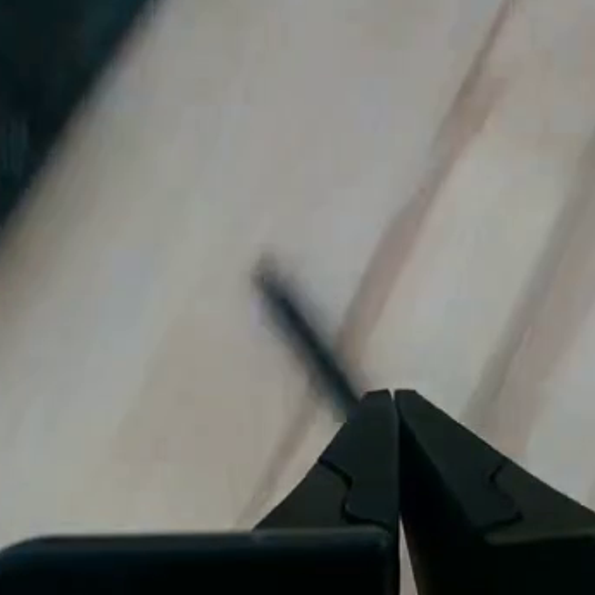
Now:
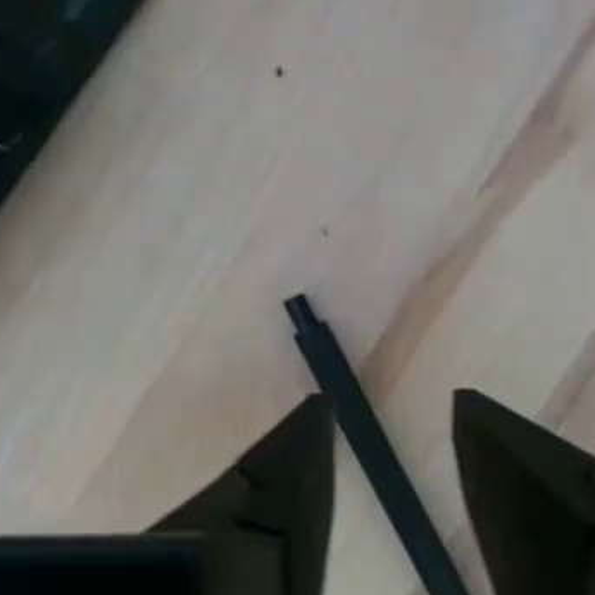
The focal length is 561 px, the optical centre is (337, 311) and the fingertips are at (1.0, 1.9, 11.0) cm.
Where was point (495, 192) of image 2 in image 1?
[435, 161]
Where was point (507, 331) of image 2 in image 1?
[457, 283]
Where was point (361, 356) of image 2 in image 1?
[336, 319]
